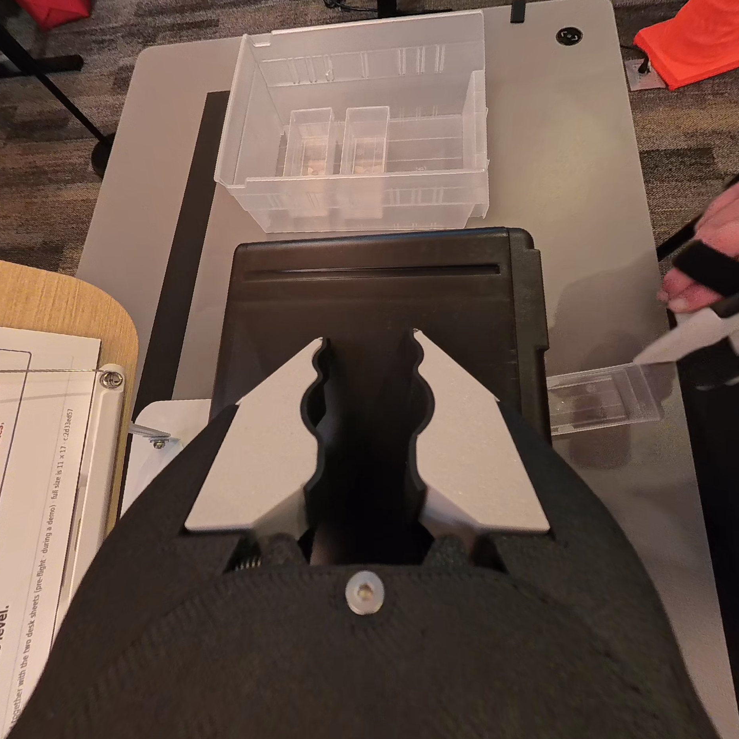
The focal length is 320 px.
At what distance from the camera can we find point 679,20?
1.16m

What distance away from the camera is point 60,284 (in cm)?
21.9

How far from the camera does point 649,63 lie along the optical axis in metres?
1.24

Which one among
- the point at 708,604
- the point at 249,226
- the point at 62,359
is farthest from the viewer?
the point at 249,226

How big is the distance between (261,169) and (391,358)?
403mm

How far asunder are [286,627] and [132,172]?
0.66m

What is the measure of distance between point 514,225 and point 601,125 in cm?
18.4

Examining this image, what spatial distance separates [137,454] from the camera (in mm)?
372

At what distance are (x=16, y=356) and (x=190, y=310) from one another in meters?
0.24

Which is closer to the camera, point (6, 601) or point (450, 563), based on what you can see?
point (450, 563)

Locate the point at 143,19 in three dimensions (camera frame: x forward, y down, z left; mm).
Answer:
(1647, -1813, 1169)

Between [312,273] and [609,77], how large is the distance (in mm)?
562

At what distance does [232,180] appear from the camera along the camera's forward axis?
361 millimetres

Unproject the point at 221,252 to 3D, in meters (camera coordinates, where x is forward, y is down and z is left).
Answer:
(0.436, -0.162, 0.203)

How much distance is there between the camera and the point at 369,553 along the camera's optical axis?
131 millimetres

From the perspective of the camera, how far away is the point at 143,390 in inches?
15.67

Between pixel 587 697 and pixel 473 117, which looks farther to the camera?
pixel 473 117

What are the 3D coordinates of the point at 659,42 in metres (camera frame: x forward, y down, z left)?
(1.212, -1.237, -1.093)

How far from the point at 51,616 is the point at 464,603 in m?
0.26

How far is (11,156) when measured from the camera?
1.51m

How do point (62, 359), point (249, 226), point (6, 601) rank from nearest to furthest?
point (6, 601), point (62, 359), point (249, 226)

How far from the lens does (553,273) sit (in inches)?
14.88
